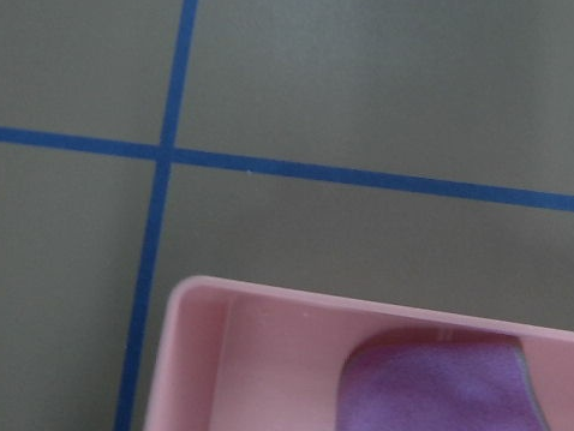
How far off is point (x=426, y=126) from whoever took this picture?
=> Approximately 14.2 inches
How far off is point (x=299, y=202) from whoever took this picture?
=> Approximately 14.2 inches
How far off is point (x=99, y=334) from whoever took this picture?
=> Approximately 14.3 inches
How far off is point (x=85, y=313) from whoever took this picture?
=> Approximately 14.4 inches
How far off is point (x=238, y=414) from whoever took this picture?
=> Approximately 13.7 inches
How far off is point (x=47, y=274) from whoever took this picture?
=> Approximately 14.6 inches
